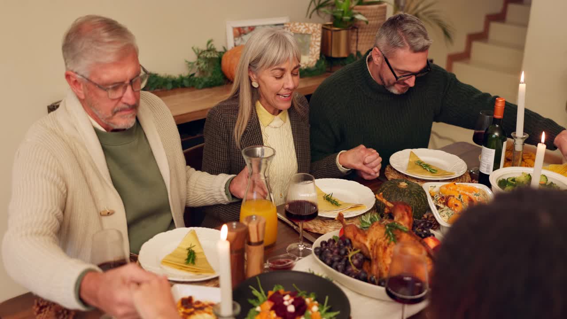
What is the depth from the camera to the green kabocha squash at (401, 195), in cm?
166.4
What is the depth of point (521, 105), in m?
1.845
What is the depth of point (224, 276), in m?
0.906
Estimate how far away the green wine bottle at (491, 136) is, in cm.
185.3
